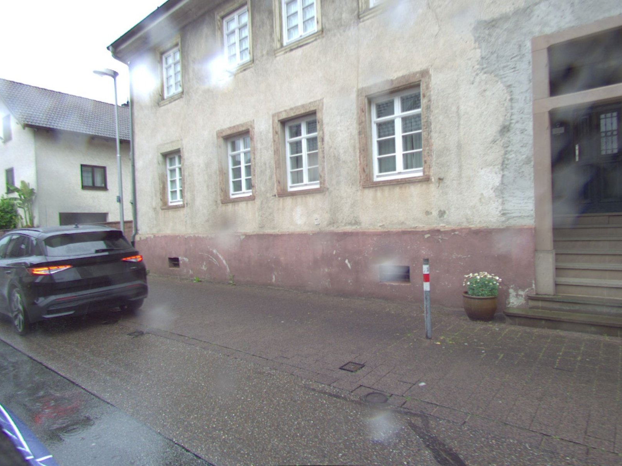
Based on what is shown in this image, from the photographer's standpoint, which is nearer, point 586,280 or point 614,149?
point 586,280

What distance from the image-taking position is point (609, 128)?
6072 millimetres

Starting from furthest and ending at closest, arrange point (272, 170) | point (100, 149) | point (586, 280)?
point (100, 149)
point (272, 170)
point (586, 280)

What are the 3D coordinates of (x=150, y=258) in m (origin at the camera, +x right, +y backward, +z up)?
(-2.56, -6.25, -0.39)

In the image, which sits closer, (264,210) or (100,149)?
(264,210)

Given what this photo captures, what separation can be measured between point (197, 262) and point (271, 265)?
2.73 meters

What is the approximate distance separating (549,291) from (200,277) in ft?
25.8

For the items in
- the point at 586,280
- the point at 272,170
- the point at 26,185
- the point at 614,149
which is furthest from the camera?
the point at 26,185

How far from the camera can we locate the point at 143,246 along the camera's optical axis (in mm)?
6017

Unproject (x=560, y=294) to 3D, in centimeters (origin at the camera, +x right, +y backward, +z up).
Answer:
(328, -502, -78)

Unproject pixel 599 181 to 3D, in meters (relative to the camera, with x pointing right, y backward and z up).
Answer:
(4.65, -6.15, 0.81)

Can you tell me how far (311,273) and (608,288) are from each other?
15.4ft

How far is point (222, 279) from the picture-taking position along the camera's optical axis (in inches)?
375

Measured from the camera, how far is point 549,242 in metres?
5.04

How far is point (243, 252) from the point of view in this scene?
8.91 metres

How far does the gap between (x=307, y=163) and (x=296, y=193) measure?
648 mm

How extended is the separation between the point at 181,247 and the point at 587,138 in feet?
30.6

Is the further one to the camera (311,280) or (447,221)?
(311,280)

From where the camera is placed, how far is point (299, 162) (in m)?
8.62

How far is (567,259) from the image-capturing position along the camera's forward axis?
18.0 feet

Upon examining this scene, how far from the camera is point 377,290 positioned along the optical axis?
21.9 feet

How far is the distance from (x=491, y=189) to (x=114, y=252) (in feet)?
18.2

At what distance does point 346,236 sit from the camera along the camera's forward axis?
23.2 ft
